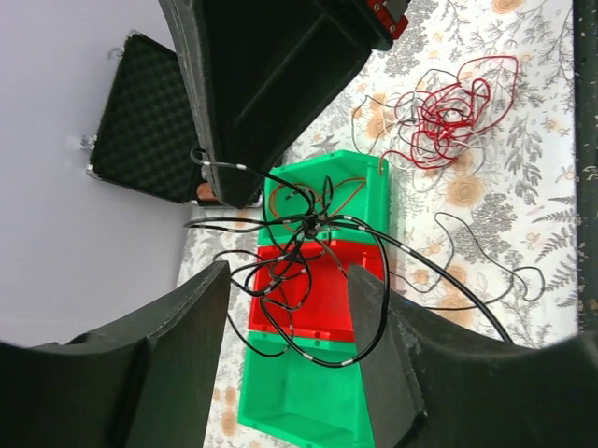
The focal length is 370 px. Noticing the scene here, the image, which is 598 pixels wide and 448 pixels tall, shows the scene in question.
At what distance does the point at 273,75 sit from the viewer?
12.8 centimetres

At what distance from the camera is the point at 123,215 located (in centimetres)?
72.8

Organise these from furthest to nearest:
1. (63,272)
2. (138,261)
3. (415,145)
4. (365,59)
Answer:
(138,261) > (63,272) > (415,145) > (365,59)

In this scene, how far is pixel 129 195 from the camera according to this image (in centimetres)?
73.8

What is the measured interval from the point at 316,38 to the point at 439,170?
392mm

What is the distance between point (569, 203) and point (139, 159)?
68.4 centimetres

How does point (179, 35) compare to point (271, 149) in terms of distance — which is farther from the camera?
point (271, 149)

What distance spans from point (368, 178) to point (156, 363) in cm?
44.3

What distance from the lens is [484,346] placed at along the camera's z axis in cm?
6.7

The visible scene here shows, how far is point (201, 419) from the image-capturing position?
0.107 meters

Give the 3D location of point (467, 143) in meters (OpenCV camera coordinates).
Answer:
(0.219, -0.105, 0.454)

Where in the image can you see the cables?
[313,224]

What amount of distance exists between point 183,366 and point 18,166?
67.8 centimetres

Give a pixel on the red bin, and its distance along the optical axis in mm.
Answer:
(327, 313), 525 mm

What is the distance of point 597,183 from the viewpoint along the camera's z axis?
0.364 m

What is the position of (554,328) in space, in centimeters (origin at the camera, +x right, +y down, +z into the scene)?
(25.5, 9.8, 35.2)

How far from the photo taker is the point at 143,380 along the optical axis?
0.213 feet

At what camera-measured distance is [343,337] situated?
0.428 m

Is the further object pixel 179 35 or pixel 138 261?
pixel 138 261
